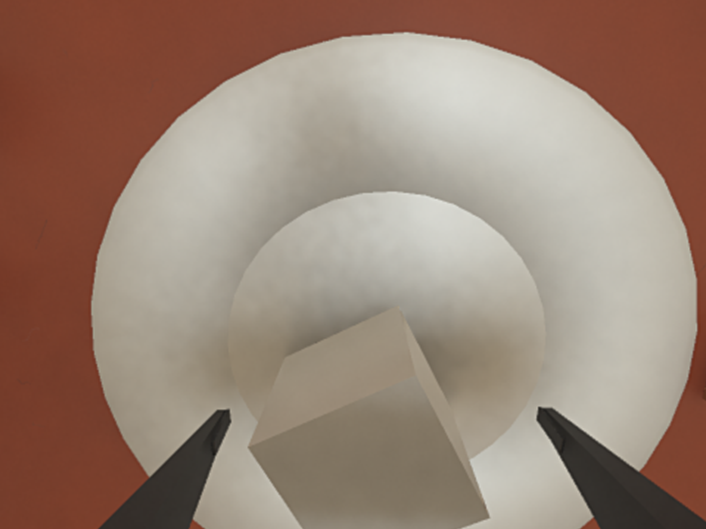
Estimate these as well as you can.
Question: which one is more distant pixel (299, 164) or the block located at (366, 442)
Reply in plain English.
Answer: It would be pixel (299, 164).

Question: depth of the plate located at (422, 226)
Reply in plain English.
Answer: I'd say 139 millimetres.

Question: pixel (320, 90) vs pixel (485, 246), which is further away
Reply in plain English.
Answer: My answer is pixel (485, 246).

